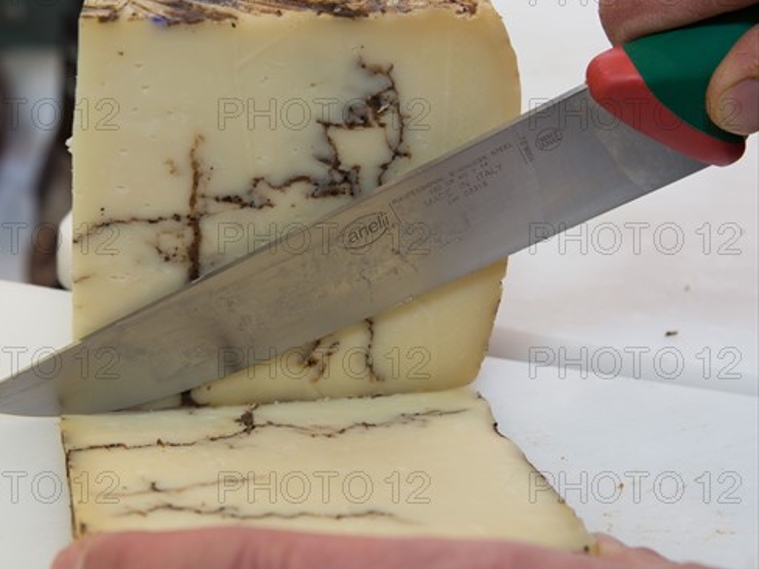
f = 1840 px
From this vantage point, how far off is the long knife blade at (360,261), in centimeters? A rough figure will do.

About 57 cm.

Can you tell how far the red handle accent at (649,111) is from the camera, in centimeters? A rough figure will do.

About 53 cm.

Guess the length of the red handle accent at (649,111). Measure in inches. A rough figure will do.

About 2 in.

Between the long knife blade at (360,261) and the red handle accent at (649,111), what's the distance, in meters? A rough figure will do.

About 0.10 m.

